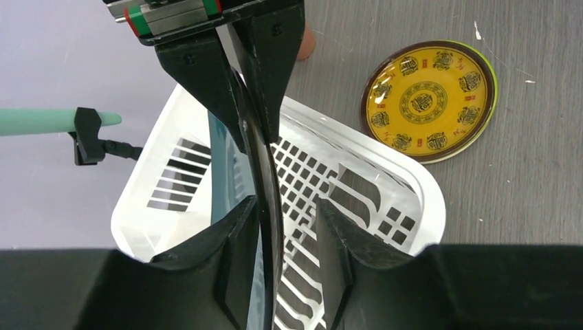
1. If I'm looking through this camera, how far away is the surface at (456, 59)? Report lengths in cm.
About 34.6 cm
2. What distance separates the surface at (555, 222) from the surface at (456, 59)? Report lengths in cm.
About 20.0 cm
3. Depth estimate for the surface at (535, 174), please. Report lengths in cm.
About 30.0 cm
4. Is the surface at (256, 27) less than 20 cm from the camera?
Yep
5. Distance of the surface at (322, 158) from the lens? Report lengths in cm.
About 42.9 cm
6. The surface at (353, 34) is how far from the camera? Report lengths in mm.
About 460 mm
